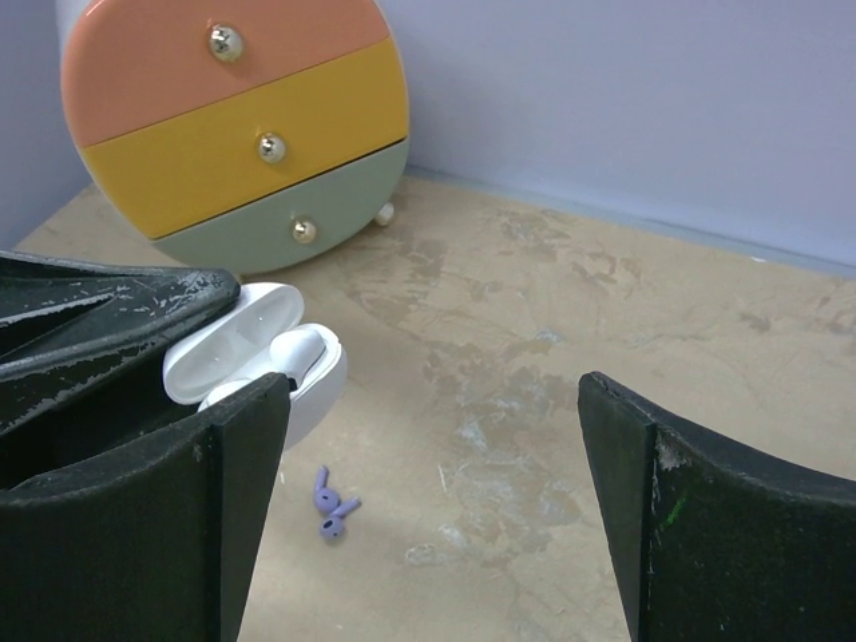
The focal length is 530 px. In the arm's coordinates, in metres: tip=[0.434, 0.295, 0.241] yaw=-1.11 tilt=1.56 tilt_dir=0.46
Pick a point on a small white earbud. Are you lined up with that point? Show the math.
Small white earbud: pixel (298, 348)
Where the gripper would land, going straight down: (476, 575)
Error right in the image ≈ -0.039 m
Error up in the image ≈ 0.012 m
Image right, in the arm's axes = (cos(yaw), sin(yaw)) = (cos(-1.11), sin(-1.11)) = (0.445, -0.896)
Image up, in the arm's axes = (-sin(yaw), cos(yaw)) = (0.896, 0.445)
Move = error right × image right + error up × image up = -0.039 × (0.445, -0.896) + 0.012 × (0.896, 0.445) = (-0.007, 0.040) m
Target = tip + move = (0.434, 0.295) + (-0.007, 0.040) = (0.427, 0.335) m
Distance to move = √((-0.007)² + 0.040²) = 0.041 m
Lined up (within 0.02 m)? 0.041 ≥ 0.02, so no
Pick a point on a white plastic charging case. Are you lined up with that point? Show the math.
White plastic charging case: pixel (224, 355)
Where the gripper would land, going straight down: (476, 575)
Error right in the image ≈ -0.060 m
Error up in the image ≈ 0.008 m
Image right, in the arm's axes = (cos(yaw), sin(yaw)) = (cos(-1.11), sin(-1.11)) = (0.445, -0.896)
Image up, in the arm's axes = (-sin(yaw), cos(yaw)) = (0.896, 0.445)
Move = error right × image right + error up × image up = -0.060 × (0.445, -0.896) + 0.008 × (0.896, 0.445) = (-0.020, 0.057) m
Target = tip + move = (0.434, 0.295) + (-0.020, 0.057) = (0.414, 0.352) m
Distance to move = √((-0.020)² + 0.057²) = 0.060 m
Lined up (within 0.02 m)? 0.060 ≥ 0.02, so no
